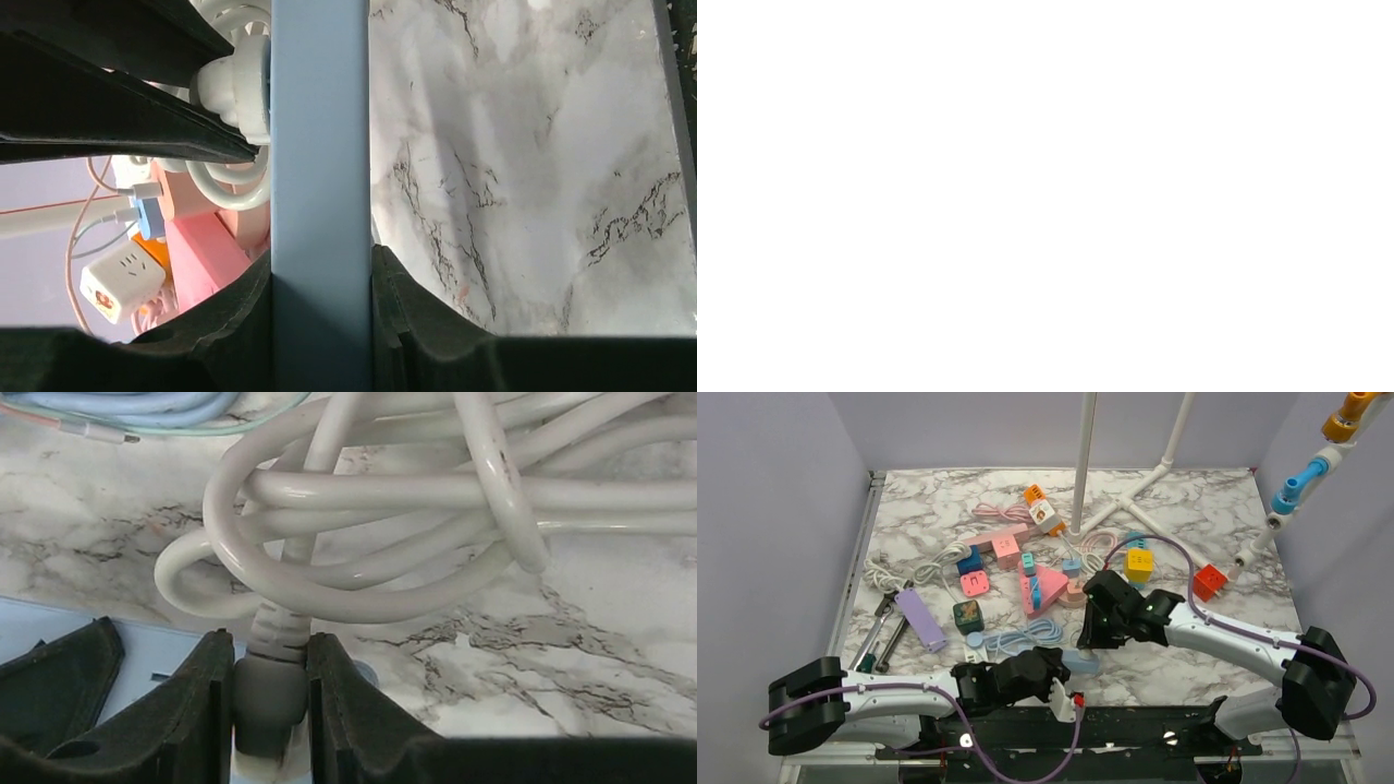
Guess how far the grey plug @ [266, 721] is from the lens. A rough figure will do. 13 cm
